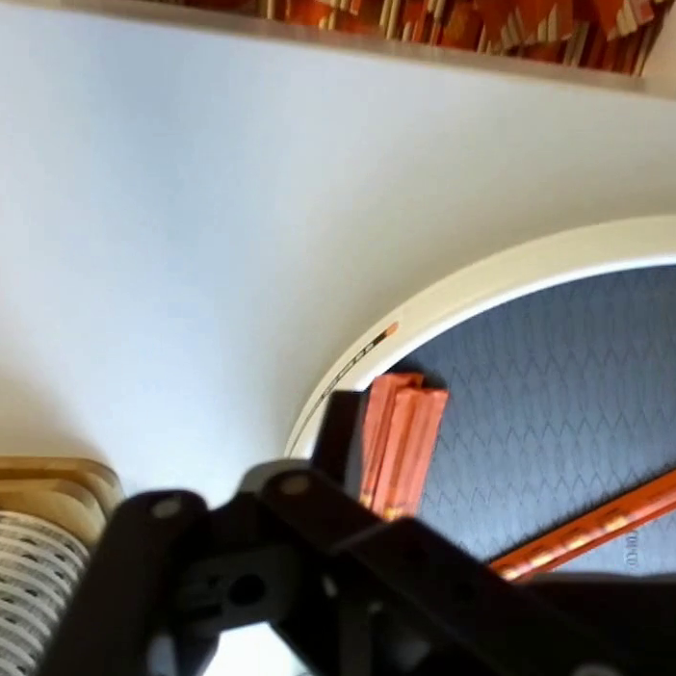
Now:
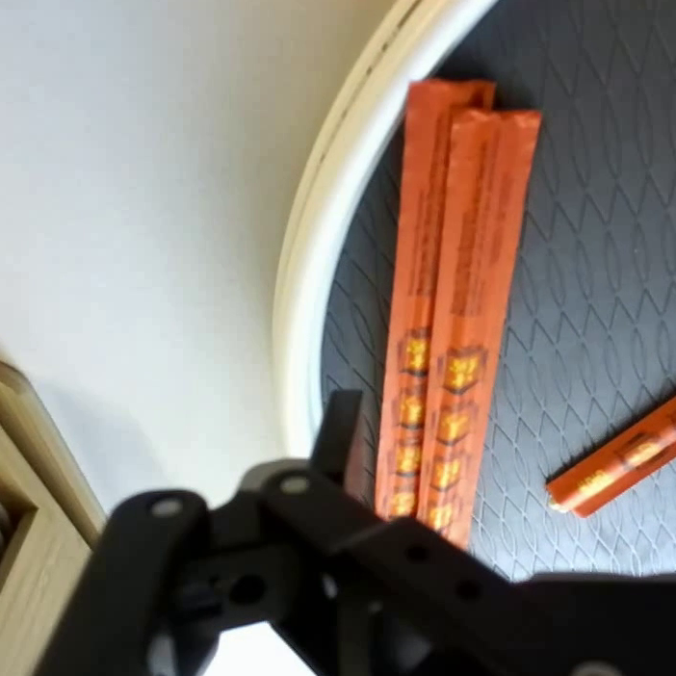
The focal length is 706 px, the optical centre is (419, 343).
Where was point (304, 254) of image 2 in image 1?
[305, 443]
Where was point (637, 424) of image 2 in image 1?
[504, 557]
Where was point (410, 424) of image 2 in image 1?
hidden
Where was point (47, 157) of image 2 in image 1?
[163, 365]
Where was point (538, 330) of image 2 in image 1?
[443, 497]
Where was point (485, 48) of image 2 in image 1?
[419, 359]
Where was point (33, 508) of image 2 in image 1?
hidden
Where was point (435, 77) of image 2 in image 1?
[389, 372]
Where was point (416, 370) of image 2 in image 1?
hidden
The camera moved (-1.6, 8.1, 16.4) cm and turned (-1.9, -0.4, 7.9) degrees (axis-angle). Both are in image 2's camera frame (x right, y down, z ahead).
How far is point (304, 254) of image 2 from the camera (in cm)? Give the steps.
In image 1: (305, 443)
Lens distortion: small
Without the rotation = (305, 443) rotated by (1.9, 0.4, -7.9) degrees = (324, 433)
Shift in y = 433 - 254 = 179 px
Pixels from centre = 433 - 343 = 90 px
Depth = (focal length × move down - pixels from centre × move ahead) / shift = (706 × 8.1 - 90 × 16.4) / 179 = (5718.6 - 1476) / 179 = 4242.6 / 179 = 23.7 cm
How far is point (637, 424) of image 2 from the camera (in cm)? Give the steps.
In image 1: (504, 557)
Lens distortion: small
Without the rotation = (504, 557) rotated by (1.9, 0.4, -7.9) degrees = (535, 518)
Shift in x = 535 - 637 = -102 px
Pixels from centre = 535 - 419 = 116 px
Depth = (focal length × move right - pixels from centre × move ahead) / shift = (706 × (-1.6) - 116 × 16.4) / (-102) = (-1129.6 - 1902.4) / (-102) = -3032 / (-102) = 29.7 cm
